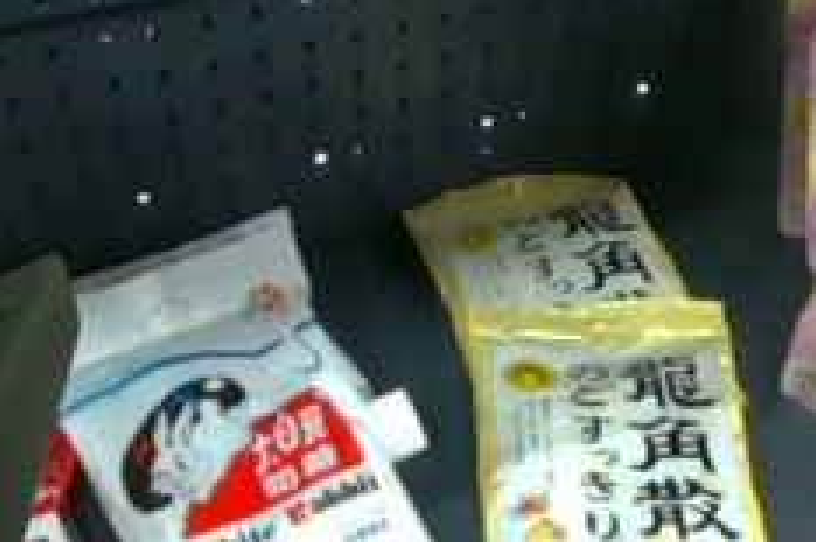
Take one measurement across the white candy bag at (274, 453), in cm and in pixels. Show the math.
True span: about 12.4 cm
Opposite edges: (119, 530), (373, 405)
Span in pixels = sqrt((373 - 119)^2 + (530 - 405)^2) = 283 px
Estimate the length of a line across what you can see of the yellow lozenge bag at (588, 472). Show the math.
True span: about 12.3 cm
Opposite edges: (480, 478), (750, 465)
Span in pixels = sqrt((750 - 480)^2 + (478 - 465)^2) = 270 px
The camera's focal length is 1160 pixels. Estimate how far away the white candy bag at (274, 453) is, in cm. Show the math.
Depth = focal length * true span / span in pixels = 1160 * 12.4 / 283 = 50.8 cm
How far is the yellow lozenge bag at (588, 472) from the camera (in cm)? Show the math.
Depth = focal length * true span / span in pixels = 1160 * 12.3 / 270 = 52.8 cm
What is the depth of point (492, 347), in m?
0.580
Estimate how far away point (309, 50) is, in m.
0.577
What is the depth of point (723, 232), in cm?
66.2
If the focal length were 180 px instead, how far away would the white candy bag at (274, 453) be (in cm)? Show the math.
Depth = focal length * true span / span in pixels = 180 * 12.4 / 283 = 7.9 cm
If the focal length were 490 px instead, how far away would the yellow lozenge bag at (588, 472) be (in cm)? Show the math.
Depth = focal length * true span / span in pixels = 490 * 12.3 / 270 = 22.3 cm
